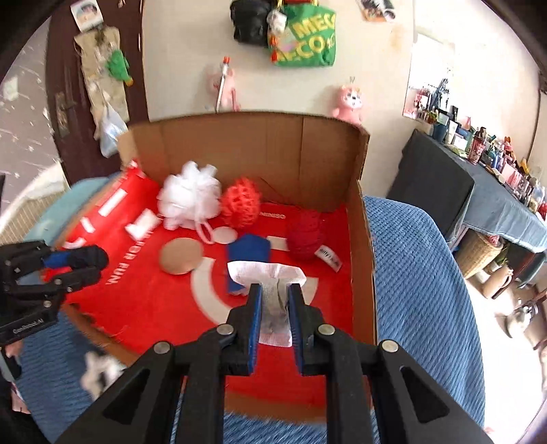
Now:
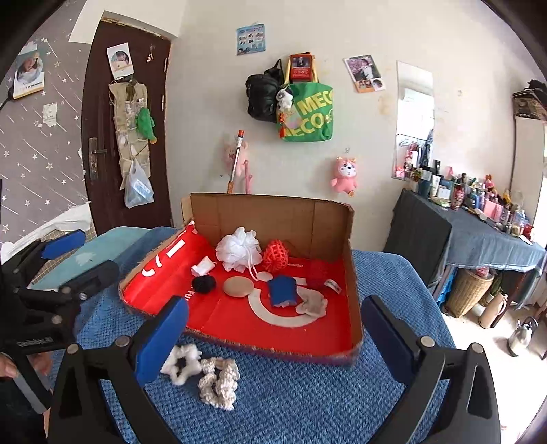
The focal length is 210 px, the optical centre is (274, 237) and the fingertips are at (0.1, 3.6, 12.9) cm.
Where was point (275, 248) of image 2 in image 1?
[237, 192]
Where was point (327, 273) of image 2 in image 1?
[322, 233]
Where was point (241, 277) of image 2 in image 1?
[187, 239]
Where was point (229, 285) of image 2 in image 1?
[166, 254]
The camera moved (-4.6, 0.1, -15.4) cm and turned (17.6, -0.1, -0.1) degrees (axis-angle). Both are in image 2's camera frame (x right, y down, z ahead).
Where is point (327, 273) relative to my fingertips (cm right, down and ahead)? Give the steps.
Same point in image 1: (322, 233)
Lens distortion: small
Corrected for the turn = (322, 233) rotated by (-17.6, 0.1, 0.1) degrees = (324, 299)
Parallax in y = 299 − 273 = 26 px
Pixels from centre = 299 − 237 = 62 px
Depth = (focal length × move down − pixels from centre × move ahead) / parallax = (210 × 0.1 − 62 × (-15.4)) / 26 = (21 − (-954.8)) / 26 = 975.8 / 26 = 37.5 cm
Right of the camera ≈ 9.9 cm
Down from the camera ≈ 6.7 cm
Offset = (right, down, depth) − fingertips = (9.9, 6.7, 37.5) − (0.1, 3.6, 12.9) = (9.8, 3.1, 24.6) cm
Between the fingers? no
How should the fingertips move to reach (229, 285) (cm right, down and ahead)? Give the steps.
Same point in image 1: (166, 254)
Lens distortion: too large to triangulate
Depth ≈ 36.1 cm
Right of the camera ≈ -8.0 cm
Down from the camera ≈ 8.6 cm
Offset = (right, down, depth) − fingertips = (-8.0, 8.6, 36.1) − (0.1, 3.6, 12.9) = (-8.1, 5.0, 23.2) cm
Between the fingers? no
